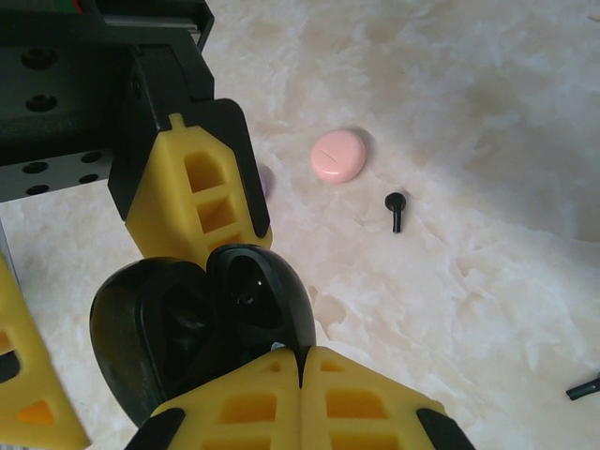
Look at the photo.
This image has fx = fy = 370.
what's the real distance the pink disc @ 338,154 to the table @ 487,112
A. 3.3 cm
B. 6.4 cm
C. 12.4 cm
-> C
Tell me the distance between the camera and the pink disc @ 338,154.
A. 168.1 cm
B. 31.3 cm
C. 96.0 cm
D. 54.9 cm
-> B
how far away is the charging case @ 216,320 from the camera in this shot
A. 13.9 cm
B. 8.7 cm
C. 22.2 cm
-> B
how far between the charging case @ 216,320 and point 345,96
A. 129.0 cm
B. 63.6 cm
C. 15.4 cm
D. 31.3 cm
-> D
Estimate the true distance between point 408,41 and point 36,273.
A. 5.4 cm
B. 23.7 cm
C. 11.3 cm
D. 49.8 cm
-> D
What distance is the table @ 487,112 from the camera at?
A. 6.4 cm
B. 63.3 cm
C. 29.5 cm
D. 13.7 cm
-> C
